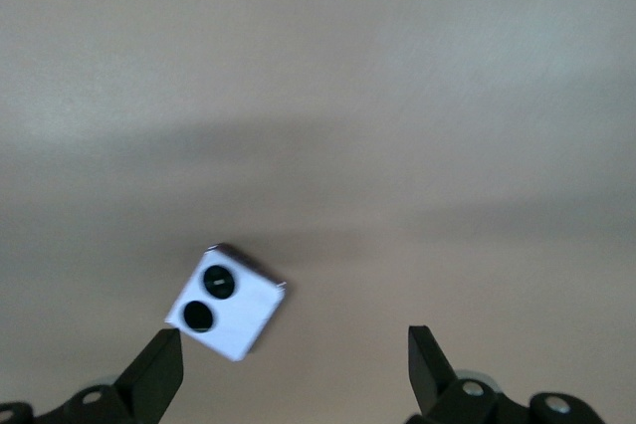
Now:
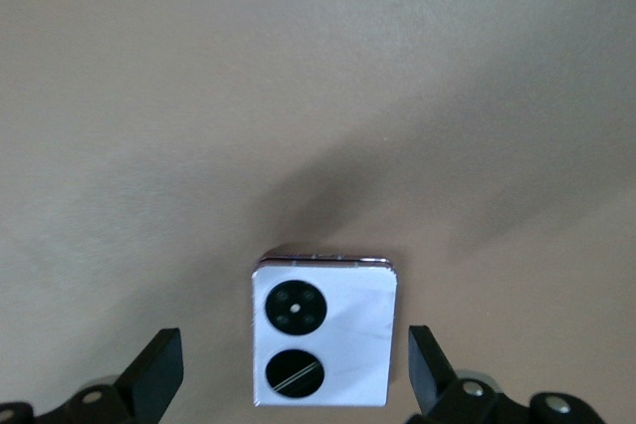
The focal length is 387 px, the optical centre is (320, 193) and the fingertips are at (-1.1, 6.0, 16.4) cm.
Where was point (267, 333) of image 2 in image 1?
[195, 287]
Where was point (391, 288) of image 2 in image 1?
[272, 301]
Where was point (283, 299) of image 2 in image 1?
[216, 273]
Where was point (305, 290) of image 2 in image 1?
[229, 275]
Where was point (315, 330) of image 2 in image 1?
[223, 299]
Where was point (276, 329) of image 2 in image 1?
[201, 288]
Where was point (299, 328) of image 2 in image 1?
[214, 294]
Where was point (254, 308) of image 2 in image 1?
[197, 269]
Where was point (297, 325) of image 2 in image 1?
[214, 292]
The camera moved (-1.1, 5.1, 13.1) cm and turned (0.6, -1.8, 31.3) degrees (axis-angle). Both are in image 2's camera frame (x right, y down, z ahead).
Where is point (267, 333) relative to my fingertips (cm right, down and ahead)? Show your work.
In image 1: (195, 287)
Lens distortion: small
Corrected for the turn = (195, 287) rotated by (-0.6, 1.8, -31.3) degrees = (275, 338)
Shift in x = 275 - 267 = 8 px, too small to triangulate
Depth ≈ 19.5 cm
Right of the camera = (x - centre x) · depth / focal length = (267 - 320) · 19.5 / 387 = -2.7 cm
Down from the camera = (y - centre y) · depth / focal length = (333 - 193) · 19.5 / 387 = 7.1 cm
From the fingertips = (right, down, depth) - fingertips = (-2.7, 7.1, 19.5) - (-1.1, 6.0, 16.4) = (-1.6, 1.1, 3.1) cm
If I closed now, would that point be between the fingertips? no
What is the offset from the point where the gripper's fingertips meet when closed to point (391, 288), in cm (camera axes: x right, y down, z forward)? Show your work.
In image 1: (272, 301)
Lens distortion: small
Corrected for the turn = (272, 301) rotated by (-0.6, 1.8, -31.3) degrees = (348, 311)
Shift in x = 348 - 391 = -43 px
Pixels from centre = 348 - 320 = 28 px
Depth = (focal length · move right - pixels from centre · move ahead) / shift = (387 · (-1.1) - 28 · 13.1) / (-43) = (-425.7 - 366.8) / (-43) = -792.5 / (-43) = 18.4 cm
Right of the camera = (x - centre x) · depth / focal length = (391 - 320) · 18.4 / 387 = 3.4 cm
Down from the camera = (y - centre y) · depth / focal length = (288 - 193) · 18.4 / 387 = 4.5 cm
From the fingertips = (right, down, depth) - fingertips = (3.4, 4.5, 18.4) - (-1.1, 6.0, 16.4) = (4.5, -1.5, 2.0) cm
If I closed now, would that point be between the fingertips? no
